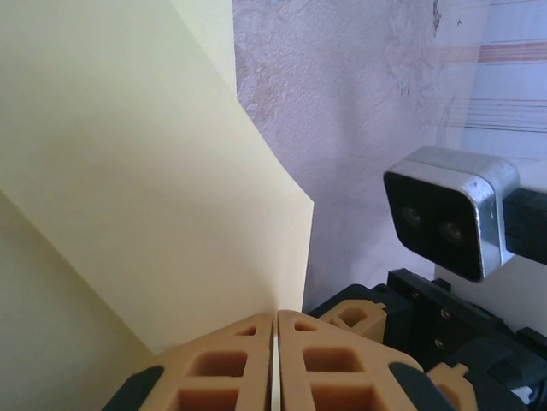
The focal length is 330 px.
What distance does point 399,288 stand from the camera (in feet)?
0.521

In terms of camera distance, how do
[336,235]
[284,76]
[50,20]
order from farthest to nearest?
[336,235], [284,76], [50,20]

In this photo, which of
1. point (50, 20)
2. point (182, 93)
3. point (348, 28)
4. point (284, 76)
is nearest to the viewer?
point (50, 20)

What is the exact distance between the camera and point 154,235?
7.2 cm

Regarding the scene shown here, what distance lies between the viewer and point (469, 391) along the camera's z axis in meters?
0.102

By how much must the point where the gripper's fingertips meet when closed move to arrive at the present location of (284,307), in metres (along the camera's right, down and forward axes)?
(0.004, -0.001, 0.012)

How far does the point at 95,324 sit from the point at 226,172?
0.045 m

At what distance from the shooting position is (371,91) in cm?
17.4

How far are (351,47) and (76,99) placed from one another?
0.404 feet

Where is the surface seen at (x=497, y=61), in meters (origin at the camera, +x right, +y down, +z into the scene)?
(0.357, -0.222, 0.516)

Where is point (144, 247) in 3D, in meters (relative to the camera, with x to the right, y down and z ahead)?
(-0.027, 0.009, 0.071)

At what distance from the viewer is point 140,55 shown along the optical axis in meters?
0.064

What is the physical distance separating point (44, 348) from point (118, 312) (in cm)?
1.4

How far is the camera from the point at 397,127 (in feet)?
0.737

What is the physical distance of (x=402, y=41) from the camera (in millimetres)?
200

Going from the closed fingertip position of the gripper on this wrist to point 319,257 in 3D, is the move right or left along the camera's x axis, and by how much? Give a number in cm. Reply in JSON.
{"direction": "right", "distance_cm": 2.3}

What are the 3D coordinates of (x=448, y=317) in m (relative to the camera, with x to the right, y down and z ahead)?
(0.073, 0.047, 0.136)

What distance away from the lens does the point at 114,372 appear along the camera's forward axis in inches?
2.92

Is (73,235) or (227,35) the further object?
(227,35)

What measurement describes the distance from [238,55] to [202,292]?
63mm

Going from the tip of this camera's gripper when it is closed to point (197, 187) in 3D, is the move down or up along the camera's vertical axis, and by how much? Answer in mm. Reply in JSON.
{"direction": "up", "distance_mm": 38}

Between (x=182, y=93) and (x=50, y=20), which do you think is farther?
(x=182, y=93)

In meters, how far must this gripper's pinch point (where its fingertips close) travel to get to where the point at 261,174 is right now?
0.043

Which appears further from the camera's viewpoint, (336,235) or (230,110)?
(336,235)

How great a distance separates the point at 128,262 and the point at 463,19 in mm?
417

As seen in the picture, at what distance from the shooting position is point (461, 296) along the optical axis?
15.7 cm

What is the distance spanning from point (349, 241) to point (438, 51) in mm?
201
